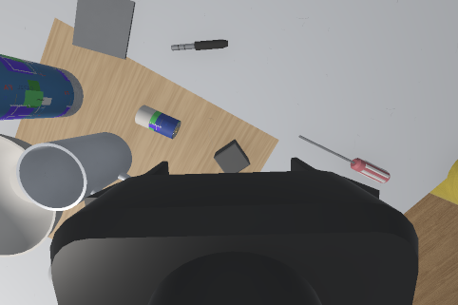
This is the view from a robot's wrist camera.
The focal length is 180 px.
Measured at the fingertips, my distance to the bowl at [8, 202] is 0.349 metres.
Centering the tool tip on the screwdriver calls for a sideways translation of 0.170 metres to the right.
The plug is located 0.163 metres from the end effector's fingertips.
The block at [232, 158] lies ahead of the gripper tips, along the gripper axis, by 0.071 metres.
